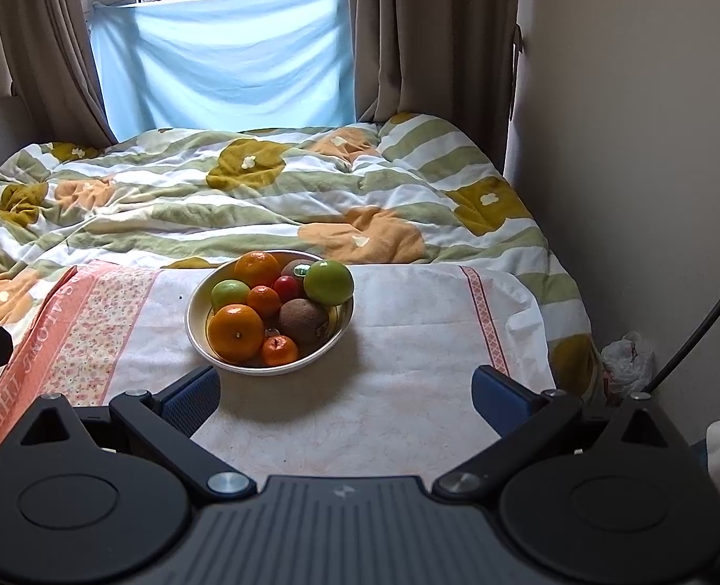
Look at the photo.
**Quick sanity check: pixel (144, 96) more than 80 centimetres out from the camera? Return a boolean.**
True

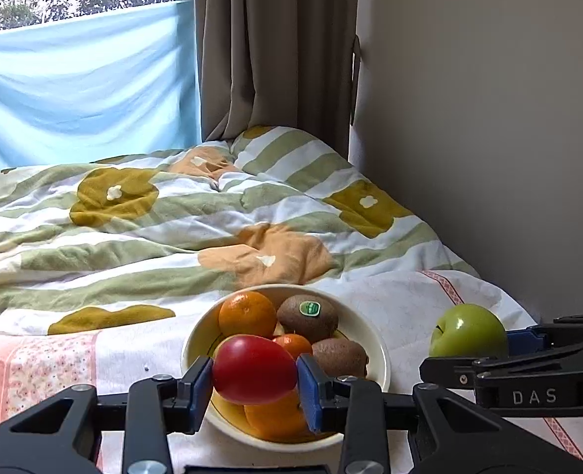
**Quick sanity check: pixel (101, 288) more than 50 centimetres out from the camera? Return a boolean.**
True

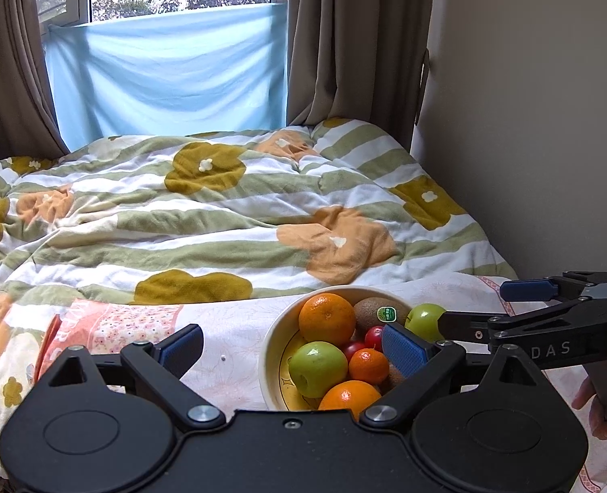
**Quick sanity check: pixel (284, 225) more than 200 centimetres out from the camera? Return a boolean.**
False

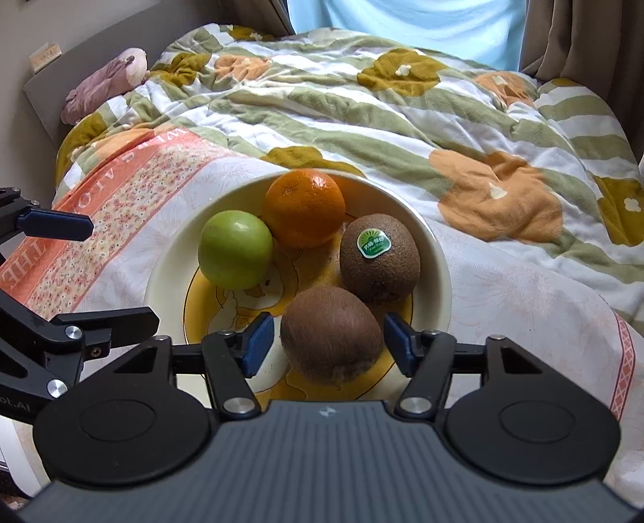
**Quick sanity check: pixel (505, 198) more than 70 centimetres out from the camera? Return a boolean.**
False

